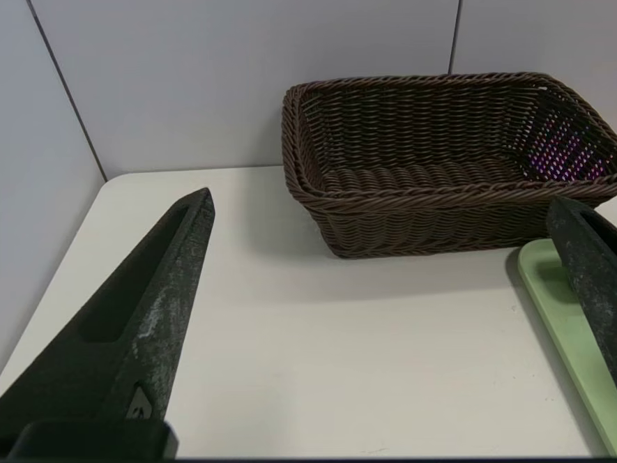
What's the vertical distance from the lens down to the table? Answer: about 12.1in
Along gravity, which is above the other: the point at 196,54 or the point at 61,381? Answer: the point at 61,381
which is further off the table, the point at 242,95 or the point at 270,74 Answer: the point at 270,74
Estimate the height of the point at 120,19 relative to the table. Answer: about 7.0in
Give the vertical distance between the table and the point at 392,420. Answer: about 0.0in
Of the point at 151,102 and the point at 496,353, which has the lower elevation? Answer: the point at 496,353
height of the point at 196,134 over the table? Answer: about 1.9in
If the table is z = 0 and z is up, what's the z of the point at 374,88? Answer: about 4.0in
